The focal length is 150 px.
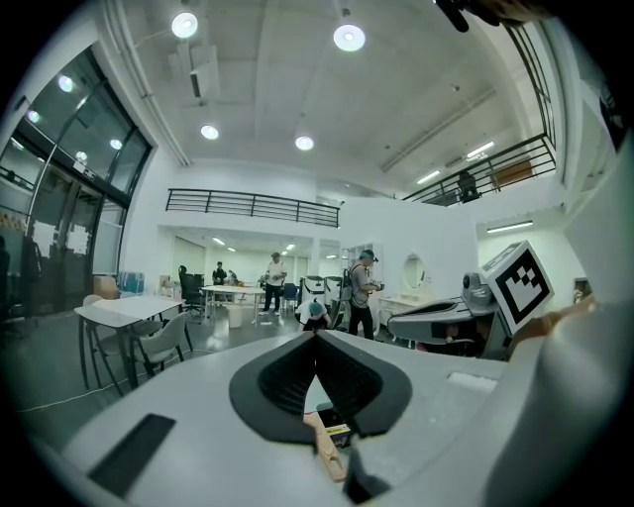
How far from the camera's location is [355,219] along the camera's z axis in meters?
4.453

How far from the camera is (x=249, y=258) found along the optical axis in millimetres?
7962

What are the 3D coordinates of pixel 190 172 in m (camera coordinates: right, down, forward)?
(-4.475, -2.961, 4.036)

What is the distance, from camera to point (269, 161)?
474.5 centimetres

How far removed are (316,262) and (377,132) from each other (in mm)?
5096

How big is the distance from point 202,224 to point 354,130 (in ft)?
19.169

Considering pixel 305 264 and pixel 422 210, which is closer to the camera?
pixel 422 210

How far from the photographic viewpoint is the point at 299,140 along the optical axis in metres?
3.853

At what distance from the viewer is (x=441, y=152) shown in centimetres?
415.1

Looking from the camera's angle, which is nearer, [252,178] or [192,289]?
[192,289]

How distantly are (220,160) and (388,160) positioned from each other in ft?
21.778

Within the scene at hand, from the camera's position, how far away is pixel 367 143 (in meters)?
4.671

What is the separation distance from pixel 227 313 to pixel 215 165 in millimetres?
5016

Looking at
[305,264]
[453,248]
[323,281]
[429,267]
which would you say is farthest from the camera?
[305,264]

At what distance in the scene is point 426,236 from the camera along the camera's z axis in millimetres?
2203

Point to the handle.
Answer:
[326, 449]

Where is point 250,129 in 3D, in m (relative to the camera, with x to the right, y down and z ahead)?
(-2.258, -4.349, 4.013)

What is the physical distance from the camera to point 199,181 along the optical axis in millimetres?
4119
